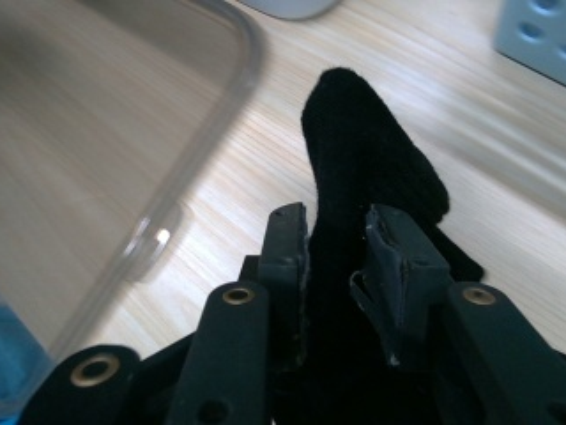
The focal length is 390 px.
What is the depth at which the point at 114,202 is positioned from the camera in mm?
201

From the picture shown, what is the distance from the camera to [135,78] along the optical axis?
0.214m

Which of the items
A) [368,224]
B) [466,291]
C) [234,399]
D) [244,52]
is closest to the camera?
[234,399]

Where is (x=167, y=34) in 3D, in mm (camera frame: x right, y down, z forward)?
(-63, -97, 213)

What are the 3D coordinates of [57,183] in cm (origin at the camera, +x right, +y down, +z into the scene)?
(-12.3, -1.6, 21.6)

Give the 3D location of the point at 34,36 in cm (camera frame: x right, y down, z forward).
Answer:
(-15.4, -11.0, 24.5)

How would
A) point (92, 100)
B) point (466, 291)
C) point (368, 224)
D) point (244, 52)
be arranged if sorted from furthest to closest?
1. point (92, 100)
2. point (244, 52)
3. point (368, 224)
4. point (466, 291)

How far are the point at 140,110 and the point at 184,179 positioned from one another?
0.050 meters

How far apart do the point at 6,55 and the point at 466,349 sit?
0.304 metres

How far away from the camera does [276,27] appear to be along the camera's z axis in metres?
0.192

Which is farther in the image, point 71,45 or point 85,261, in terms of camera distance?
point 71,45

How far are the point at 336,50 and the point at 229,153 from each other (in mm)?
71

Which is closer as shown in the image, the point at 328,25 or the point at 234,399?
the point at 234,399

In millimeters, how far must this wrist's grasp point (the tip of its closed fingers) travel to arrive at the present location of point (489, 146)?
86

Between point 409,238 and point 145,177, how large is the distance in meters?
0.151

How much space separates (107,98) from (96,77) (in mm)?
17

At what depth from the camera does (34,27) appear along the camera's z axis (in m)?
0.247

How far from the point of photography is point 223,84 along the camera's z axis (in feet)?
0.640

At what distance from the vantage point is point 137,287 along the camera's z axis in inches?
7.39

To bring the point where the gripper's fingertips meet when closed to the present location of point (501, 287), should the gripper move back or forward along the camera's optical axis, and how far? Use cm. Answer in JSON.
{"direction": "forward", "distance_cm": 2.9}

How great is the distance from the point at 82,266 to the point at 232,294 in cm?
15.7

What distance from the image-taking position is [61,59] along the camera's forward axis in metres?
0.234

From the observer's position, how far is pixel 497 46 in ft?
0.498

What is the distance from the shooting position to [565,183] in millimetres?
140

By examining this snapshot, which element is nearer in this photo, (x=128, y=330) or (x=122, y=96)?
(x=128, y=330)

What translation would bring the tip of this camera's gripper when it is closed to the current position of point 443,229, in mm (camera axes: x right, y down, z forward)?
(49, 0, 38)

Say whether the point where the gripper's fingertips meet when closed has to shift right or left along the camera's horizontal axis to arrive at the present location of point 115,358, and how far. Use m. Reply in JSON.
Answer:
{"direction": "left", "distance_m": 0.041}
